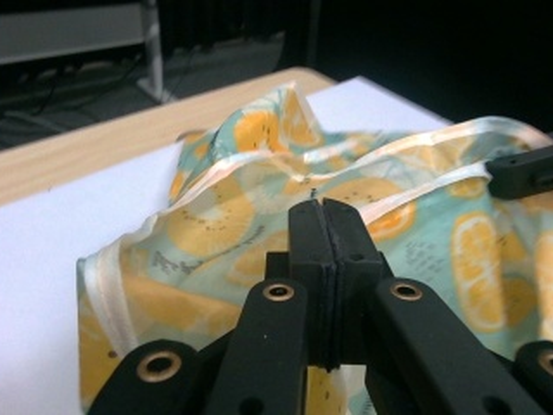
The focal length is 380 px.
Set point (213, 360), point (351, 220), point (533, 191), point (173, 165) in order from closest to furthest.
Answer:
point (213, 360)
point (351, 220)
point (533, 191)
point (173, 165)

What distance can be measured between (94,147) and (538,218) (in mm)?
345

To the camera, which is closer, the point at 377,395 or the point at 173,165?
the point at 377,395

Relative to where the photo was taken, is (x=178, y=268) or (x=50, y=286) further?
(x=50, y=286)

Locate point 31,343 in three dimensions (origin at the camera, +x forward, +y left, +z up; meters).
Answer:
(0.198, 0.128, -0.071)

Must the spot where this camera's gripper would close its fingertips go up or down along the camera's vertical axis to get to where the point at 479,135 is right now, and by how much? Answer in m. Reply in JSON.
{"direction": "up", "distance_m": 0.043}

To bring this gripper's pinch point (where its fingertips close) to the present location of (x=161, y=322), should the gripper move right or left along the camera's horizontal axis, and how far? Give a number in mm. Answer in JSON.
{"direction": "left", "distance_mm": 53}

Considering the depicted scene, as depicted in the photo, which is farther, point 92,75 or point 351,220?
point 92,75

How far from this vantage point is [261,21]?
2.125 metres

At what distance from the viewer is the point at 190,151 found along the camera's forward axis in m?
0.317

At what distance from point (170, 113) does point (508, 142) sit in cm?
34.0

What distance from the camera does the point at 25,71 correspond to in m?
1.682

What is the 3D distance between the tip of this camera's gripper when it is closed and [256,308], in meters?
0.049

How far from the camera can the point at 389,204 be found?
15.8 cm

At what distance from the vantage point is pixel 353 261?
8.0 centimetres

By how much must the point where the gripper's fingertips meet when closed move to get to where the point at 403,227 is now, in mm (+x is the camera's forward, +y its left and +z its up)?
(42, -41, -1)

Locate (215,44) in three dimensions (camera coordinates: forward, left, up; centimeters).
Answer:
(206.3, 33.6, 89.7)

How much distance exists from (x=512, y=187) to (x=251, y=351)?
0.167m

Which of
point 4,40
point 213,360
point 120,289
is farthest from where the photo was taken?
point 4,40

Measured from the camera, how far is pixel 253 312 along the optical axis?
6.7cm

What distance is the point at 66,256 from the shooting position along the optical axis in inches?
9.41

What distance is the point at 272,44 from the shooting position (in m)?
2.281

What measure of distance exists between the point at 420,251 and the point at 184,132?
0.302 meters

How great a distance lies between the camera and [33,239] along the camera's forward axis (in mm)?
245

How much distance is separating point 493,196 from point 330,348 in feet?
0.460

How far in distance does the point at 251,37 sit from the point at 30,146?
2031 mm

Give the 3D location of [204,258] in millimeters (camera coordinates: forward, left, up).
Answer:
(161, 31, -22)
